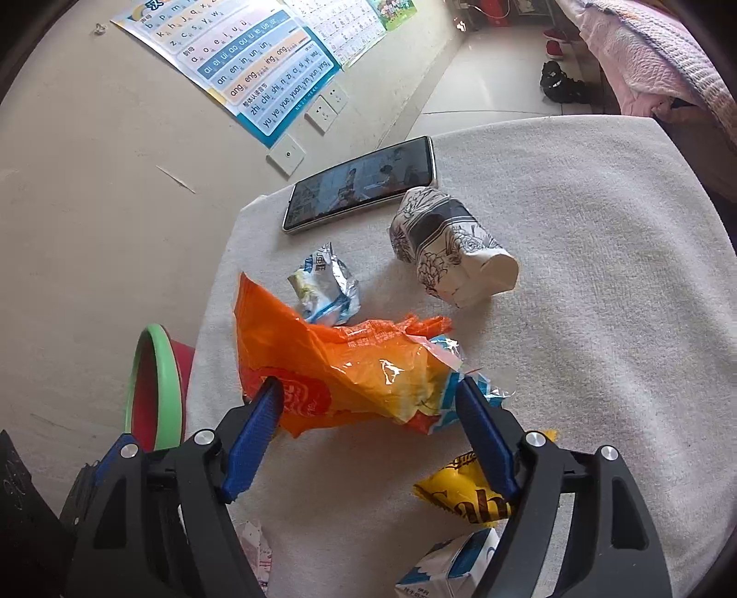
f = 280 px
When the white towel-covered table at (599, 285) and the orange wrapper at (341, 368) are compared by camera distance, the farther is the white towel-covered table.
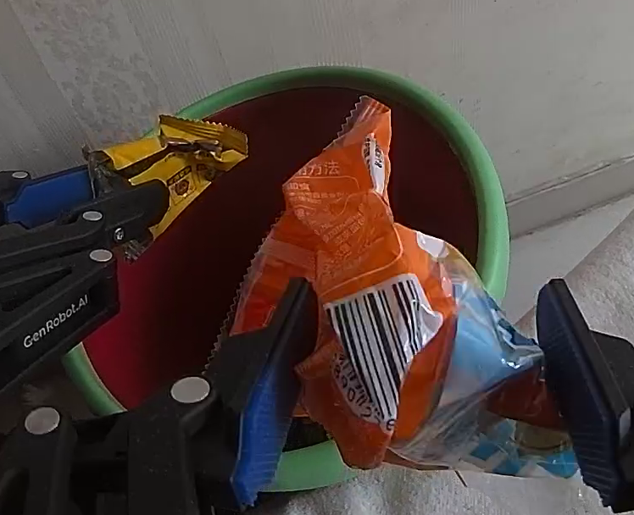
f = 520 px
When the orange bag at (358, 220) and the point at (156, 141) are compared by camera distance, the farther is the point at (156, 141).
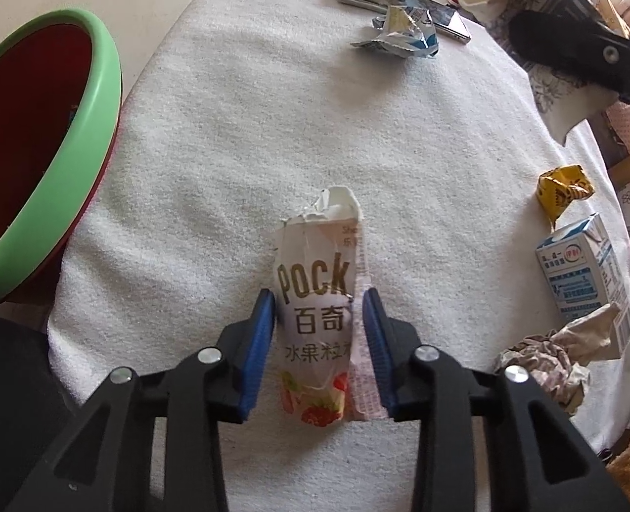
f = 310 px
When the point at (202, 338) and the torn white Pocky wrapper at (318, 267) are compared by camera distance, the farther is the point at (202, 338).
